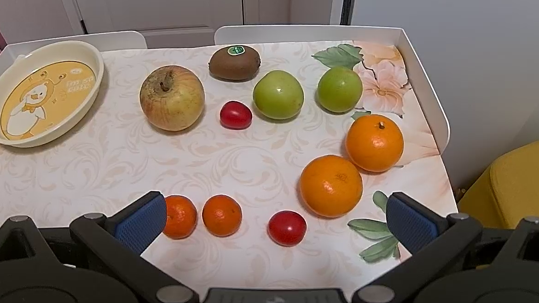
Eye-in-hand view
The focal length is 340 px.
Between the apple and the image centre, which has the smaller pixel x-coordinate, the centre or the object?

the object

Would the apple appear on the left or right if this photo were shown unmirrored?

left

